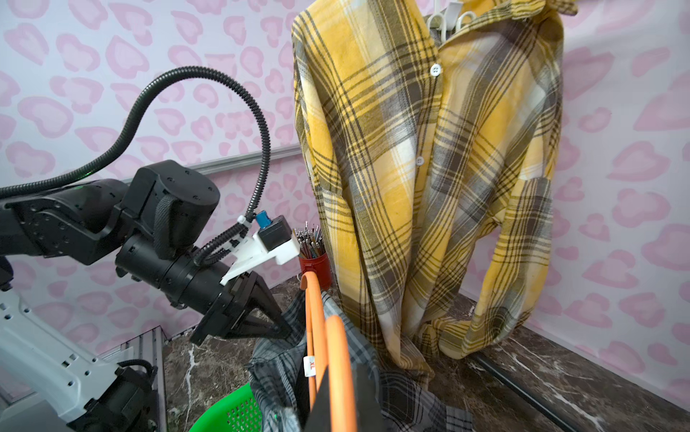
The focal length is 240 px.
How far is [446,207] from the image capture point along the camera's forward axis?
1.221ft

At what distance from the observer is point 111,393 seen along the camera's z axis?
1.250 ft

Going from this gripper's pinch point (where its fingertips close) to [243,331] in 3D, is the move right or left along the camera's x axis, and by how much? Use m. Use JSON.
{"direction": "left", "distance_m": 0.117}

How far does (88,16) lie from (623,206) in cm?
106.9

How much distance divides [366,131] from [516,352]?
0.548 m

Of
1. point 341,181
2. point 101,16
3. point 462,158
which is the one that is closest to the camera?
point 341,181

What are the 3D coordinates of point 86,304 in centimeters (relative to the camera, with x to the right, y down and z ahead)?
(-62.8, 19.9, 58.9)

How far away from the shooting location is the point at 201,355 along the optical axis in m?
0.597

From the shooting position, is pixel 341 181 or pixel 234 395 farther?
pixel 234 395

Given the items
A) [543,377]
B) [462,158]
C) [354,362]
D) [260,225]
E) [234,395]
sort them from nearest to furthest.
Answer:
[354,362] < [260,225] < [462,158] < [234,395] < [543,377]

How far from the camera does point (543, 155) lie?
34.6 centimetres

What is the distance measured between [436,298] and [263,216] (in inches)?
15.40

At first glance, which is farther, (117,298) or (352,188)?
(117,298)

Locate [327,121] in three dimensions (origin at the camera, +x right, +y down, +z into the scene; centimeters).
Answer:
(-1.8, -11.3, 30.8)

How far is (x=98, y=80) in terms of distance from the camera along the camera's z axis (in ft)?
1.697

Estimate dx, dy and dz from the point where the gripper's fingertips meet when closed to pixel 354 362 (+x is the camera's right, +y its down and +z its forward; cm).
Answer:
(1.1, 8.4, 14.5)

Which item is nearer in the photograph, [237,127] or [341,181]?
[341,181]

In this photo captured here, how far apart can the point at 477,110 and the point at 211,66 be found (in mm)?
647

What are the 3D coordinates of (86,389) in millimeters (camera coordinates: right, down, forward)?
(-374, 235, 352)

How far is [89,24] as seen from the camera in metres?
0.492

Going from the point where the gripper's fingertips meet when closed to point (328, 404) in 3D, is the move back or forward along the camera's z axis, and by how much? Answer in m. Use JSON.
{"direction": "back", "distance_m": 0.028}

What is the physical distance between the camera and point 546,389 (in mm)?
448

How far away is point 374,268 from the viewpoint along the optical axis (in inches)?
13.51

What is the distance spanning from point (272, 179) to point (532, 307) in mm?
734

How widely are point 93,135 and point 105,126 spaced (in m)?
0.028

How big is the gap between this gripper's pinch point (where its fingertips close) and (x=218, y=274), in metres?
0.232

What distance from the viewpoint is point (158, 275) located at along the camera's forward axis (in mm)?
253
